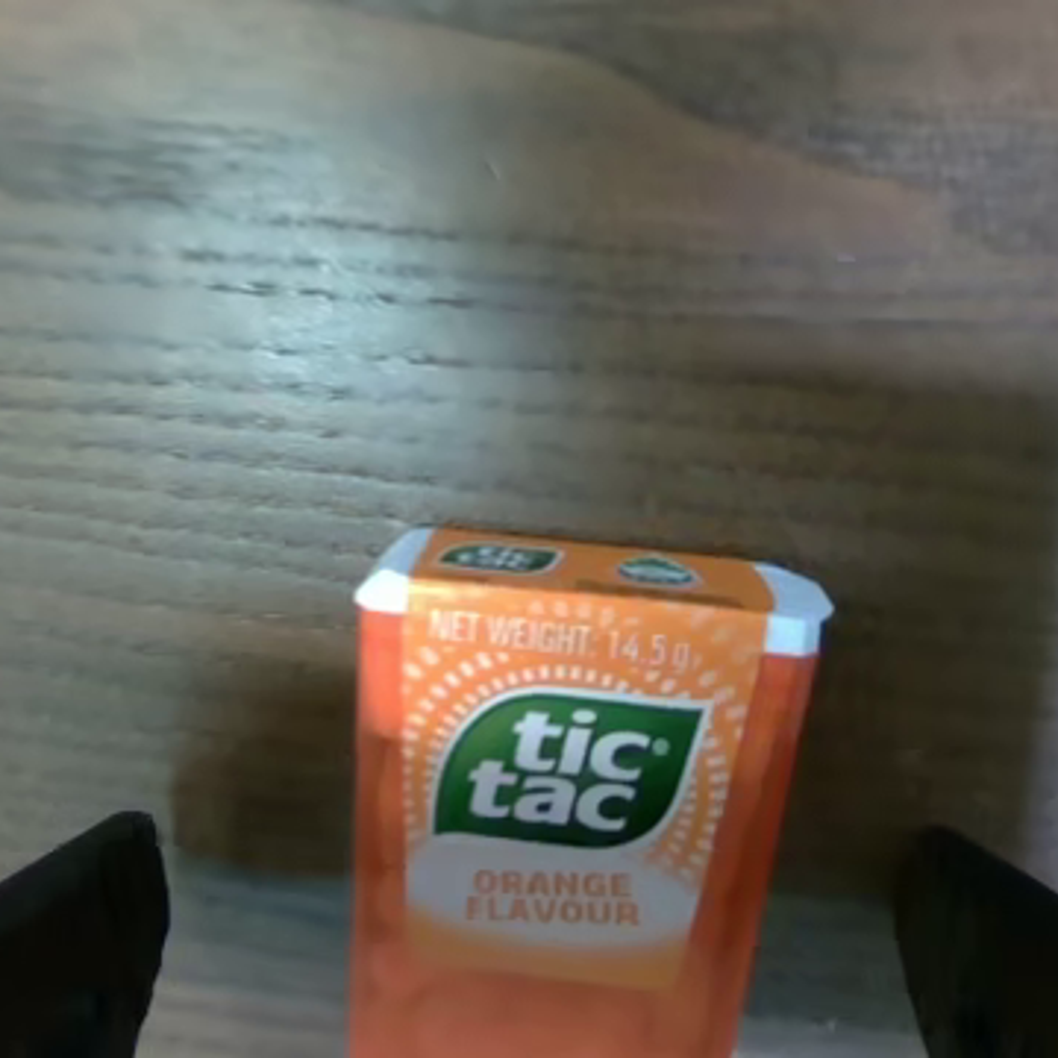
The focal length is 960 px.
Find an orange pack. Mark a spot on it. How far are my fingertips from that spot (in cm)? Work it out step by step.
Where the fingertips would meet: at (513, 884), depth ≈ 9.6 cm
Orange pack: at (586, 674), depth ≈ 7.8 cm
Forward = object depth − fingertip depth = 7.8 − 9.6 = -1.8 cm
Right of the fingertips ≈ 0.6 cm
Down from the fingertips ≈ -2.4 cm
Straight-line distance = √(forward² + right² + down²) = √((-1.8)² + 0.6² + (-2.4)²) = 3.1 cm
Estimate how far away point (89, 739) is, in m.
0.101
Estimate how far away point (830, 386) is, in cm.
8.6
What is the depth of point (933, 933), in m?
0.085
